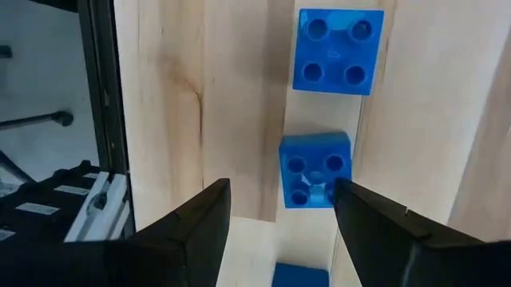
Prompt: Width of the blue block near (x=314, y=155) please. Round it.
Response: 3 cm.

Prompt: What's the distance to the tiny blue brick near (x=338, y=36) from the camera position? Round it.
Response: 10 cm.

